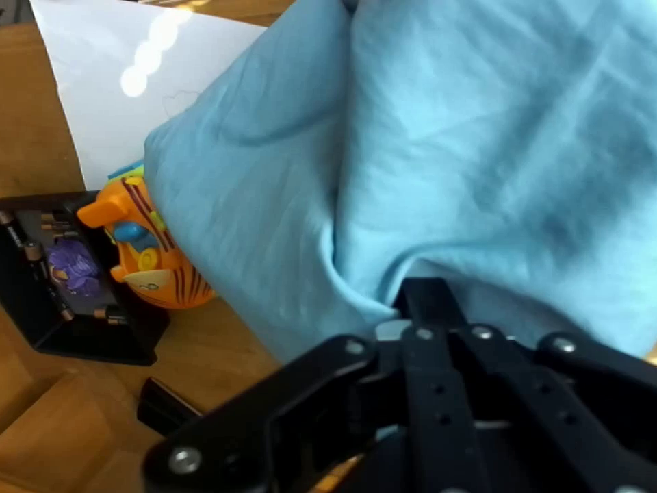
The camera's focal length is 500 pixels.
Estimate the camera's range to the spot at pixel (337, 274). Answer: 157 mm
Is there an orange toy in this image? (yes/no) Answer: yes
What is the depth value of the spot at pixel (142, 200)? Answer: 359 mm
